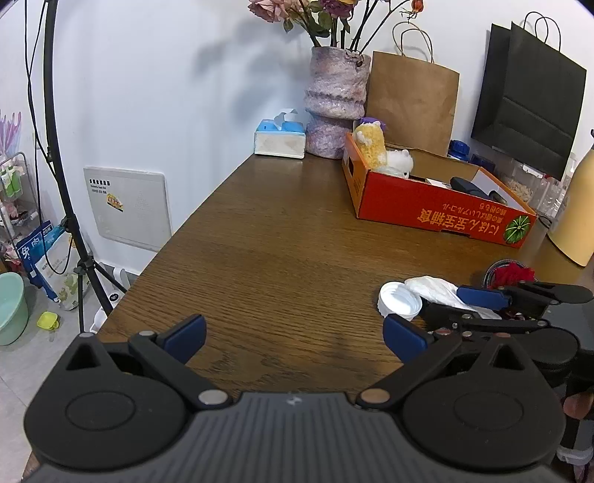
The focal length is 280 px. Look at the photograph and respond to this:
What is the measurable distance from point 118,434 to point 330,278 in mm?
238

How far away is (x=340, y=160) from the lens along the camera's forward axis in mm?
567

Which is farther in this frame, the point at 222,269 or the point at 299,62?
the point at 299,62

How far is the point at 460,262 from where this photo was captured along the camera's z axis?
313 mm

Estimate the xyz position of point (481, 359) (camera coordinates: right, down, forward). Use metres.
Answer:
(0.059, 0.035, 0.068)

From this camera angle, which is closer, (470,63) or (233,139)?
(470,63)

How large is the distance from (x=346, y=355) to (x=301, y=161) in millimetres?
419

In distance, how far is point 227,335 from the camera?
0.200 metres

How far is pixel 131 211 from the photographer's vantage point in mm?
886

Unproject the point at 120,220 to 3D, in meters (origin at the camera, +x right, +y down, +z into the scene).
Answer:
(-0.681, -0.108, 0.922)

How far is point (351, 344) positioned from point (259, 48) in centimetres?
66.4

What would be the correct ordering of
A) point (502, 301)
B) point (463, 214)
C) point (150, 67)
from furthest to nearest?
point (150, 67) → point (463, 214) → point (502, 301)

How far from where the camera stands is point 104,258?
109.4 centimetres

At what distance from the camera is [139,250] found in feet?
3.307

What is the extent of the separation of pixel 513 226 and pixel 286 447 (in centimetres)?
47.1

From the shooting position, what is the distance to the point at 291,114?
60.5 centimetres

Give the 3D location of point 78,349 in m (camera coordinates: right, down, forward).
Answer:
(-0.074, 0.035, 0.068)

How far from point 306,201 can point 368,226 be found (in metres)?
0.096

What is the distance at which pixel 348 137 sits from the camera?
1.514ft

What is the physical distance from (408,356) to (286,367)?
0.101 m

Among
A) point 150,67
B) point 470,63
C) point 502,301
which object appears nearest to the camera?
point 502,301

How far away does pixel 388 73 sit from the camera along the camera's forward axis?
1.574ft

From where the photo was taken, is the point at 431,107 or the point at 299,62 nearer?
the point at 431,107
